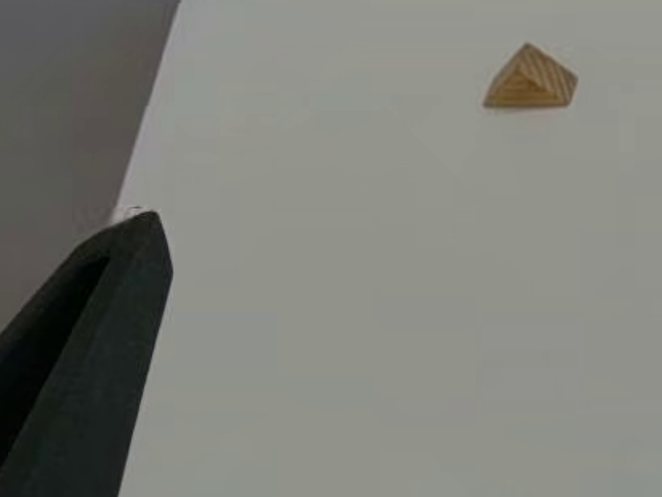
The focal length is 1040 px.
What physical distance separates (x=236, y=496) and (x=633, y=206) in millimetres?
215

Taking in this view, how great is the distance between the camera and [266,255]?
1.708 ft

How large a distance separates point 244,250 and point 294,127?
0.317ft

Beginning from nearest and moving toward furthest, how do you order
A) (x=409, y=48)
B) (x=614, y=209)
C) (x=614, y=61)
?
(x=614, y=209) < (x=614, y=61) < (x=409, y=48)

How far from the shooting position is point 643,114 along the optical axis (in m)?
0.503

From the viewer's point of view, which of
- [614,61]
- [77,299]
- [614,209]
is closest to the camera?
[77,299]

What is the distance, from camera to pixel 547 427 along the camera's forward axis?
39.2cm

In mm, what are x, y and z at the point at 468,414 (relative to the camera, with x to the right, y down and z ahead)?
(56, 66, 409)

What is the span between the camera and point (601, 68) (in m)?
0.542

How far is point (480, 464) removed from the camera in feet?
1.281

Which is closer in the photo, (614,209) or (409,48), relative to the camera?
(614,209)

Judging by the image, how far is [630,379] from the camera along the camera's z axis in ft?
1.293

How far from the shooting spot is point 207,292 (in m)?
0.515

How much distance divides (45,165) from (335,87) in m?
0.413

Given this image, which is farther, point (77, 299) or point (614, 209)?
point (614, 209)

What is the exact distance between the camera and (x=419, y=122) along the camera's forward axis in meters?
0.558

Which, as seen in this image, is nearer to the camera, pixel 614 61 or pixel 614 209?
pixel 614 209

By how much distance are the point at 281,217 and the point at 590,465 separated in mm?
225

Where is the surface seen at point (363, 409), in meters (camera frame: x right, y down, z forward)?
(0.015, 0.067, 0.431)

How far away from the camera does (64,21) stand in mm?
840

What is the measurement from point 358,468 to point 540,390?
0.079 m

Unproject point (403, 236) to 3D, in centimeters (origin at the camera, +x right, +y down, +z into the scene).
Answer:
(3.6, -0.6, 49.8)

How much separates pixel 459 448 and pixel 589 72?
239 millimetres
